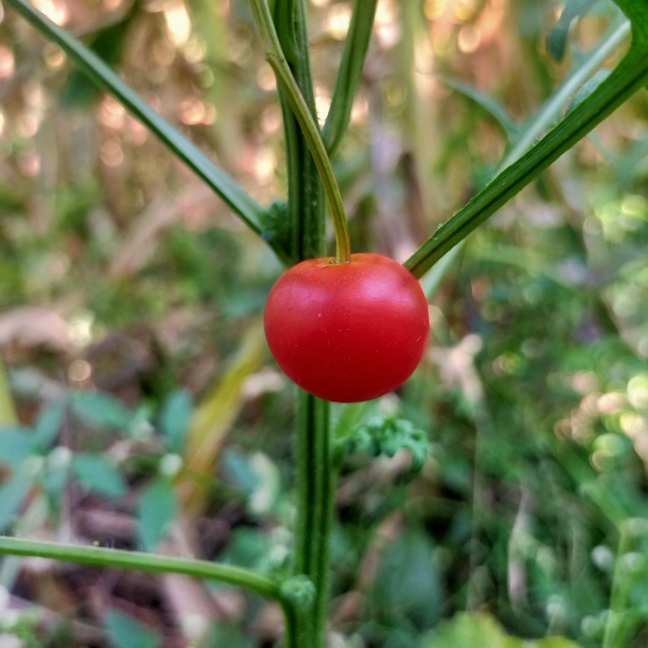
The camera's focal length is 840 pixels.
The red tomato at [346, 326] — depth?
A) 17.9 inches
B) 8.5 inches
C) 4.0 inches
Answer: C) 4.0 inches
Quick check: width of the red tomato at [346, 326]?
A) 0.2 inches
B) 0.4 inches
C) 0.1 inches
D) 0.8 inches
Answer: D) 0.8 inches
